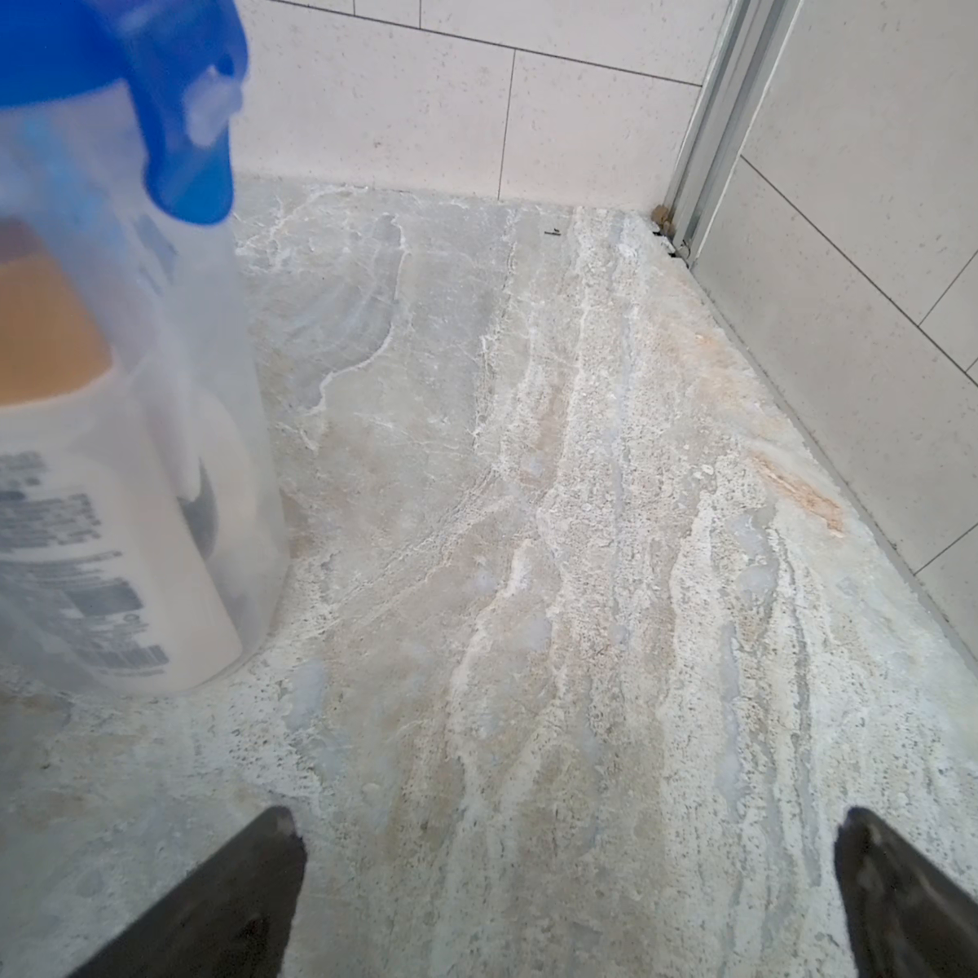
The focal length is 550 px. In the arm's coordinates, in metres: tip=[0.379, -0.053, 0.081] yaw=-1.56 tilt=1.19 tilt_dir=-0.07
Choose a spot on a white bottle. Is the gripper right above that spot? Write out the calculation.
White bottle: pixel (53, 543)
Spot straight below the gripper: (497, 910)
Error right in the image ≈ -0.094 m
Error up in the image ≈ 0.041 m
Image right, in the arm's axes = (cos(yaw), sin(yaw)) = (cos(-1.56), sin(-1.56)) = (0.011, -1.000)
Image up, in the arm's axes = (-sin(yaw), cos(yaw)) = (1.000, 0.011)
Move = error right × image right + error up × image up = -0.094 × (0.011, -1.000) + 0.041 × (1.000, 0.011) = (0.040, 0.094) m
Goal = tip + move = (0.379, -0.053) + (0.040, 0.094) = (0.419, 0.041) m
Distance to move = √(0.040² + 0.094²) = 0.102 m
Lined up (within 0.02 m)? 0.102 ≥ 0.02, so no
